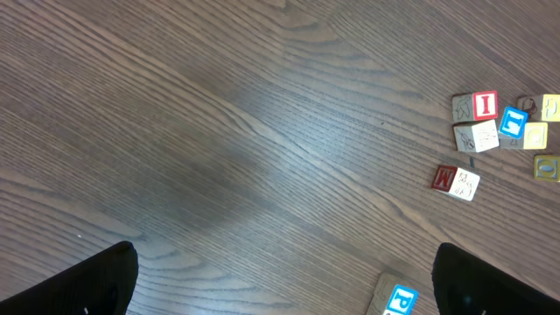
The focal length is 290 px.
> How far would my fingertips travel in a straight line to get to the blue block @ (514,119)?
Estimated at 34.5 cm.
